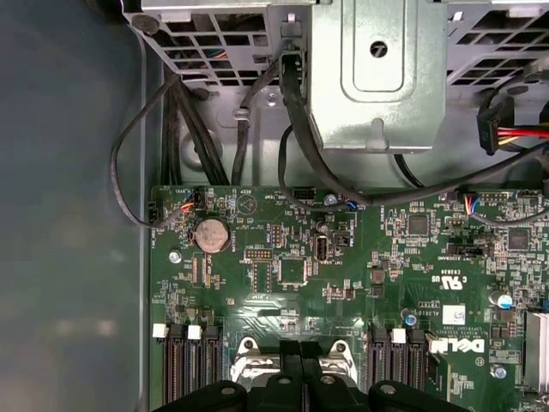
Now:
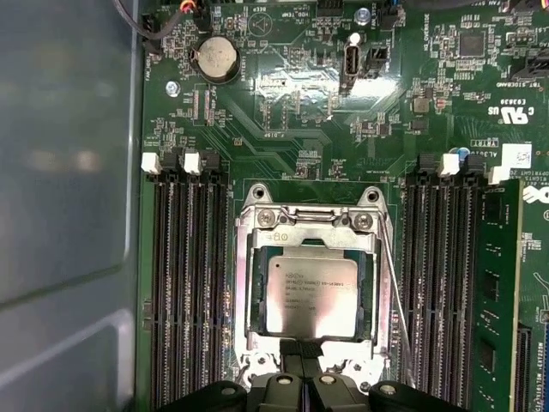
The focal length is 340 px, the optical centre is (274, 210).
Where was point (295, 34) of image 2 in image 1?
[276, 214]
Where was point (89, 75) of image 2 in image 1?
[110, 281]
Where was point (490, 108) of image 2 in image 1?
[433, 277]
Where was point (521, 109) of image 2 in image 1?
[456, 278]
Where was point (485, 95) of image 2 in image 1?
[429, 266]
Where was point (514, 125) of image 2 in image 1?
[451, 291]
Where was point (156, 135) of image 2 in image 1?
[162, 294]
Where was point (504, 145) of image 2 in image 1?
[444, 306]
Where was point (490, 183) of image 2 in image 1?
[430, 350]
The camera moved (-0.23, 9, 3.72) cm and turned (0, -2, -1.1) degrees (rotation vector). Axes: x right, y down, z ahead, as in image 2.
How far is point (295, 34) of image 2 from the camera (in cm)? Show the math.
In image 1: (276, 214)
Lens distortion: small
Without the rotation = (276, 214) rotated by (0, 2, 1.1) degrees = (288, 214)
Parallax in y = 214 - 34 = 180 px
Pixels from centre = 214 - 210 = 4 px
Depth = (focal length · move down - pixels from centre · move ahead) / parallax = (340 · 9 - 4 · 3.72) / 180 = (3060 - 14.88) / 180 = 3045.12 / 180 = 16.9 cm
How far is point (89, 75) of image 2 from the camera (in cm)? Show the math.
In image 1: (110, 281)
Lens distortion: small
Without the rotation = (110, 281) rotated by (0, 2, 1.1) degrees = (123, 277)
Parallax in y = 277 - 75 = 202 px
Pixels from centre = 277 - 210 = 67 px
Depth = (focal length · move down - pixels from centre · move ahead) / parallax = (340 · 9 - 67 · 3.72) / 202 = (3060 - 249.24) / 202 = 2810.76 / 202 = 13.9 cm
